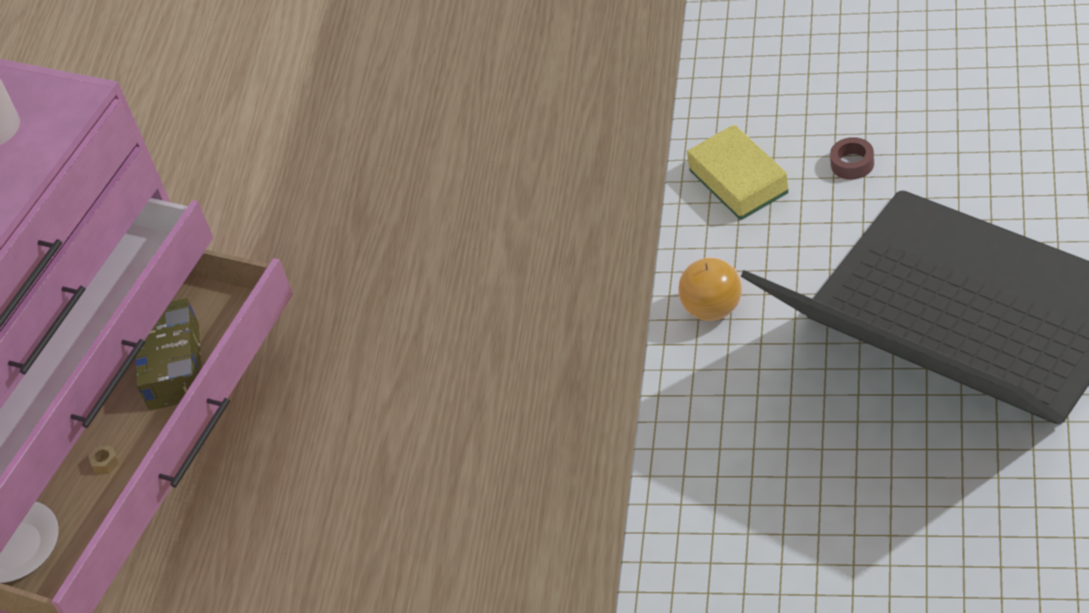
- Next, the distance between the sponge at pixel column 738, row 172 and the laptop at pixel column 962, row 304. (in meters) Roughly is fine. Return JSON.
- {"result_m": 0.3}
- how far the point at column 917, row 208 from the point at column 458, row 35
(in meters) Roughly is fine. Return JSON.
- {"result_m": 1.7}
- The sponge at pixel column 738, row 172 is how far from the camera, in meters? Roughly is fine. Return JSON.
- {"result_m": 2.3}
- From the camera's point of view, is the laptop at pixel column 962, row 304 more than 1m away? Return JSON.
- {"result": true}
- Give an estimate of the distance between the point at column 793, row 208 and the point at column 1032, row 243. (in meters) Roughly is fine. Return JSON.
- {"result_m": 0.3}
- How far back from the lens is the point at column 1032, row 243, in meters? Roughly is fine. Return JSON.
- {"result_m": 2.2}
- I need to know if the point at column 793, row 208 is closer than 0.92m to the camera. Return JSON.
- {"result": false}
